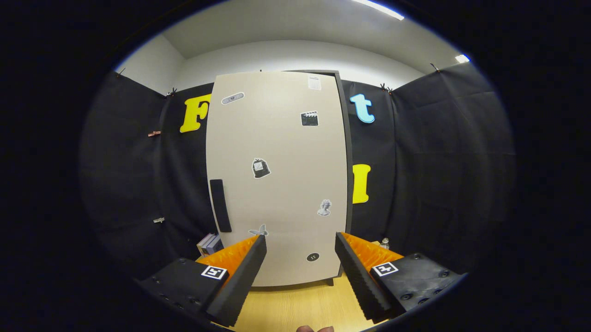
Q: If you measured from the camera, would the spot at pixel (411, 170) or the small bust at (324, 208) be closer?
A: The spot at pixel (411, 170) and the small bust at (324, 208) differ in depth, and the closer of them is the small bust at (324, 208).
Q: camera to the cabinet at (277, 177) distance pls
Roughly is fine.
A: The cabinet at (277, 177) has a depth from the camera of 0.29 meters.
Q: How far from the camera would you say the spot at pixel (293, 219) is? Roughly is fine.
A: The camera is separated from the spot at pixel (293, 219) by 0.30 meters.
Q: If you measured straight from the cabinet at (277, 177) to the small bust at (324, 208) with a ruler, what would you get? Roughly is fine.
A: The Euclidean distance from the cabinet at (277, 177) to the small bust at (324, 208) measures 0.13 meters.
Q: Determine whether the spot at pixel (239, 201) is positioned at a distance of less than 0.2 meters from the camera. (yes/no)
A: no
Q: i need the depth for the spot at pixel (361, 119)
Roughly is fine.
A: Seen from the camera, the spot at pixel (361, 119) lies at a depth of 0.91 meters.
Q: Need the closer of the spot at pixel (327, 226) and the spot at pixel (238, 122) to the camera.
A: Out of the spot at pixel (327, 226) and the spot at pixel (238, 122), closest to the camera is the spot at pixel (238, 122).
